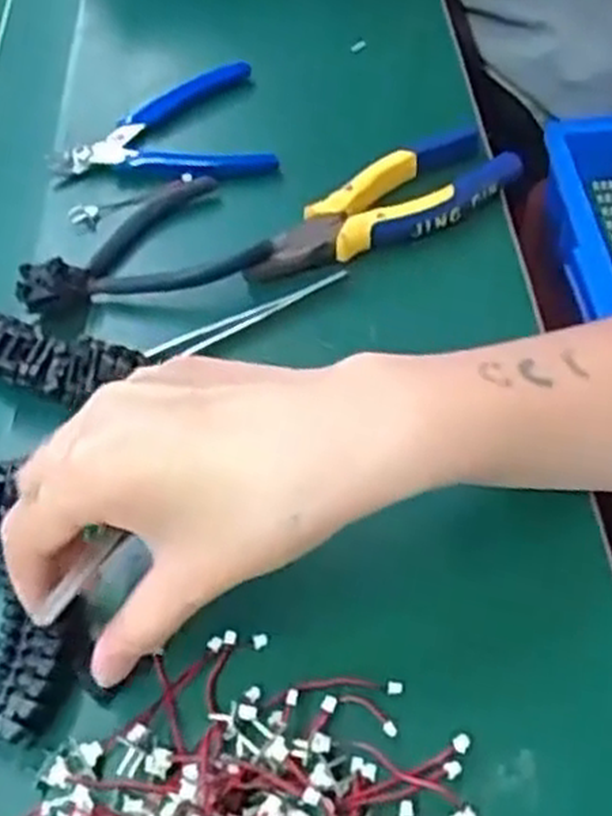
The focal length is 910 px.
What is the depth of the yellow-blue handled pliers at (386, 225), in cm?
47.5
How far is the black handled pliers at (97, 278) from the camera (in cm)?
46.0
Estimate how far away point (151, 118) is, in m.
0.52
